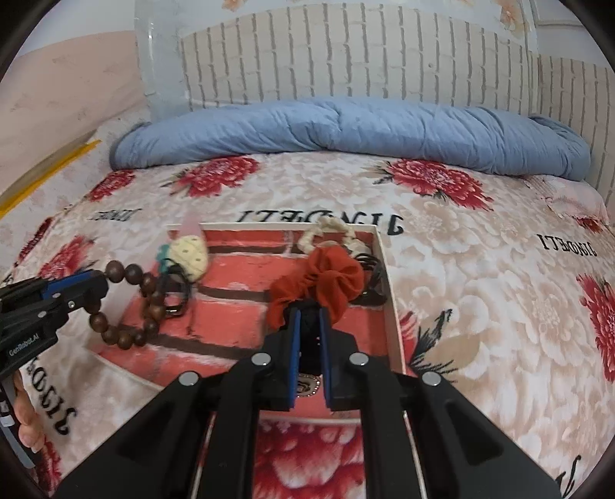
Say the depth of the spot at (305, 408). Give it in cm. Answer in a sentence.

The depth of the spot at (305, 408) is 17 cm.

Compute the depth of the spot at (410, 228) in camera coordinates. Give it in cm. Answer in a sentence.

The camera depth at the spot at (410, 228) is 35 cm.

what is distance between the spot at (228, 240) and the spot at (305, 408)
Give it in cm. Answer in a sentence.

The Euclidean distance from the spot at (228, 240) to the spot at (305, 408) measures 26 cm.

Estimate depth: the spot at (298, 288). Give it in cm. Answer in a sentence.

The spot at (298, 288) has a depth from the camera of 23 cm.

Looking at this photo, what's the depth of the spot at (495, 204), in cm? Answer in a sentence.

The spot at (495, 204) is at a depth of 40 cm.

closer to camera: the spot at (228, 240) or the spot at (473, 411)? Answer in a sentence.

Checking the spot at (228, 240) against the spot at (473, 411), the one with less depth is the spot at (473, 411).

Give me the depth of the spot at (451, 228). Give it in cm. Answer in a sentence.

The camera sees the spot at (451, 228) at a depth of 33 cm.

